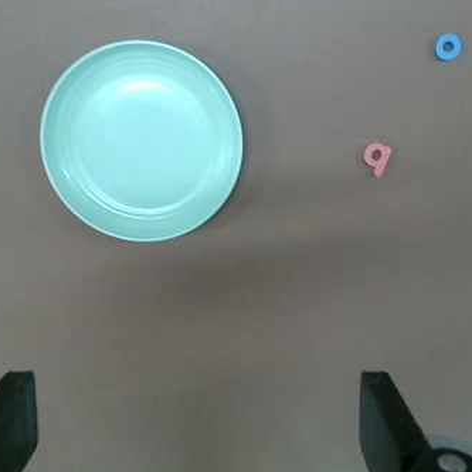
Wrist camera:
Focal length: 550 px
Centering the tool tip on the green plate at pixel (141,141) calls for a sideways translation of 8.4 cm to the left.
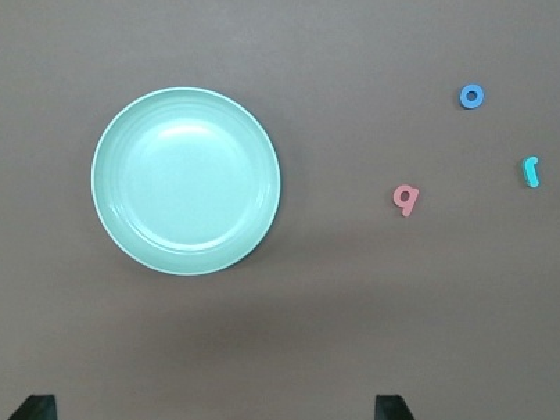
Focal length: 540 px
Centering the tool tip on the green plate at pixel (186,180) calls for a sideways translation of 6.0 cm to the left.
